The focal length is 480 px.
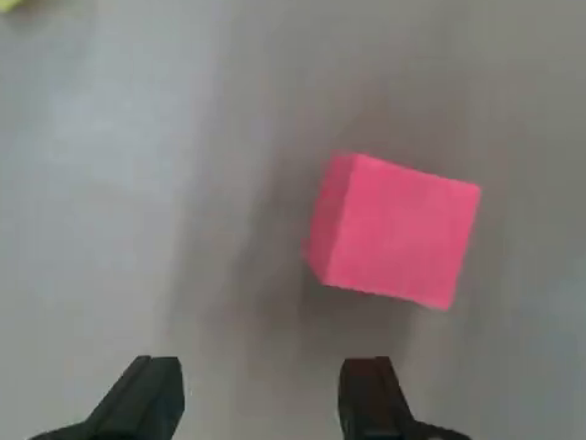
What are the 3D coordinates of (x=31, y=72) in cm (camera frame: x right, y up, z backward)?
(-13.0, 7.3, -23.5)

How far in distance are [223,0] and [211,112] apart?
2.24 inches

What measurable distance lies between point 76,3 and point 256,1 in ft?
0.291

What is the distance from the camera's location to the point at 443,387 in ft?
0.961

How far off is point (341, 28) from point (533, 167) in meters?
0.139

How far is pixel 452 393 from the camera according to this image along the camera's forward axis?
0.966 feet

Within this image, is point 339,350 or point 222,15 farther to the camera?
point 339,350

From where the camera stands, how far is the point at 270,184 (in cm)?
26.0

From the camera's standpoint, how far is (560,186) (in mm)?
286

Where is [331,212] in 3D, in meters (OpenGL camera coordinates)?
(0.018, 0.004, -0.227)

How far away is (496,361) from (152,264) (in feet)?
0.713

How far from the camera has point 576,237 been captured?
0.958ft

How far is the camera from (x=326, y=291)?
0.895 feet

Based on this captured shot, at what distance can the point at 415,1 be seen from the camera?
25.7 cm

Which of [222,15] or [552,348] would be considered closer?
[222,15]

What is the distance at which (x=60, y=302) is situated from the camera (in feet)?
0.828

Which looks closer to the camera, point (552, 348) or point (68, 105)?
point (68, 105)

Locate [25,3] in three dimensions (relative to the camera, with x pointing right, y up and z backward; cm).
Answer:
(-13.0, 10.5, -23.0)

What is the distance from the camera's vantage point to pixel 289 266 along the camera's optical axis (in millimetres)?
268

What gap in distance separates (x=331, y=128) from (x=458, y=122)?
0.243 ft

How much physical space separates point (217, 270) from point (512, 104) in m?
0.194
